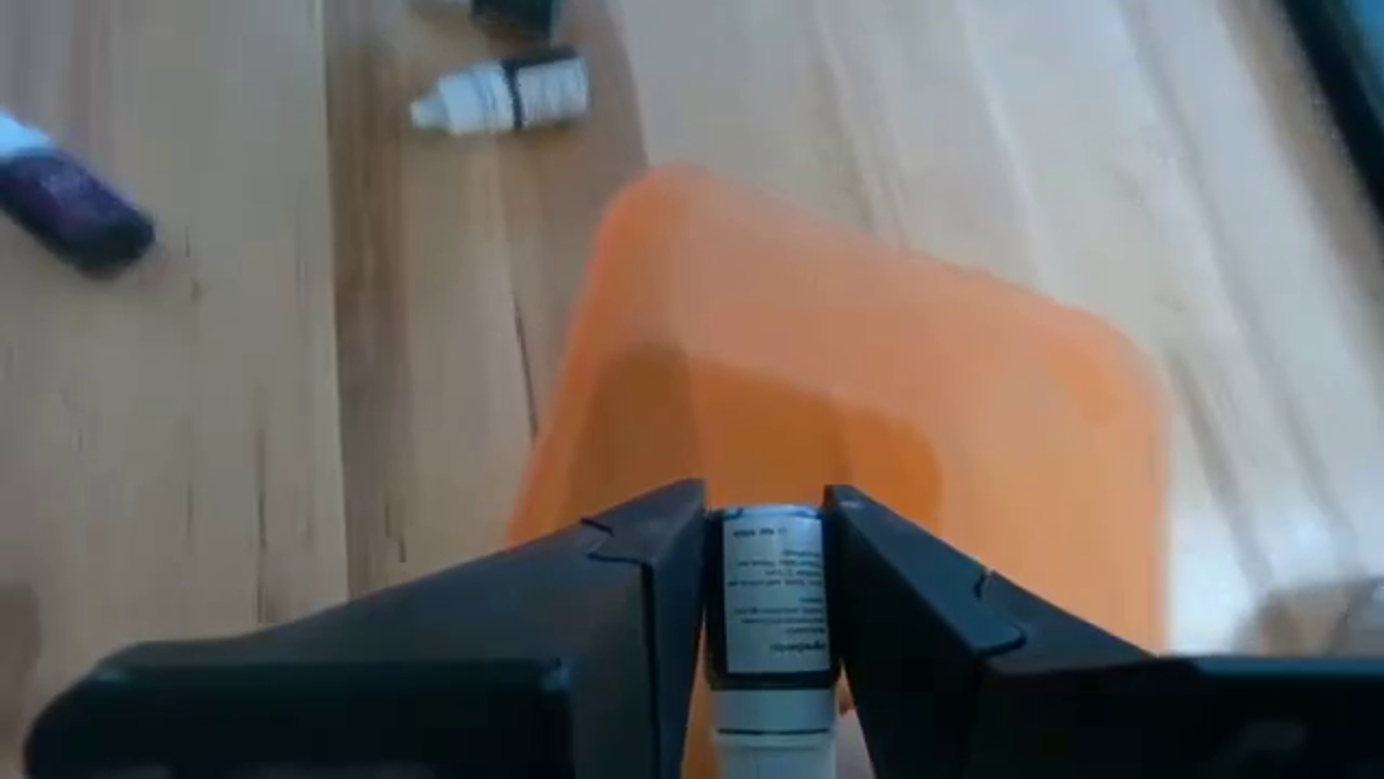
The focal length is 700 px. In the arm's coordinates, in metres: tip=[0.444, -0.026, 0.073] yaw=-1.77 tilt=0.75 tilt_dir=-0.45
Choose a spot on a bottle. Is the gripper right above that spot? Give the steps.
Bottle: pixel (515, 94)
Going straight down, the gripper lands at: (775, 510)
Offset right in the image ≈ -0.052 m
Offset up in the image ≈ 0.122 m
Image right, in the arm's axes = (cos(yaw), sin(yaw)) = (cos(-1.77), sin(-1.77)) = (-0.198, -0.980)
Image up, in the arm's axes = (-sin(yaw), cos(yaw)) = (0.980, -0.198)
Move = offset right × image right + offset up × image up = -0.052 × (-0.198, -0.980) + 0.122 × (0.980, -0.198) = (0.130, 0.027) m
Target = tip + move = (0.444, -0.026) + (0.130, 0.027) = (0.574, 0.001) m
Length of the move = √(0.130² + 0.027²) = 0.133 m
Lined up (within 0.02 m)? 0.133 ≥ 0.02, so no
